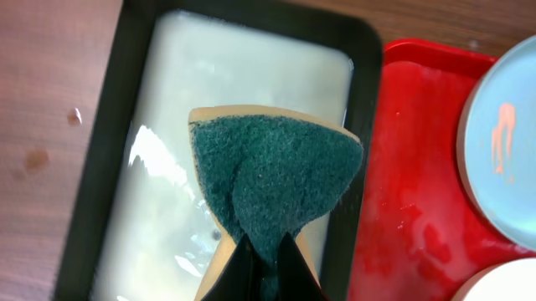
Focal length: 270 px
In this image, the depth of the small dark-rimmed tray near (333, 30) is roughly 21.4 centimetres.
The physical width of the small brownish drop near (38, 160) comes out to 1.7 centimetres.
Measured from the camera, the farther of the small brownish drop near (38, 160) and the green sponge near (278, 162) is the small brownish drop.
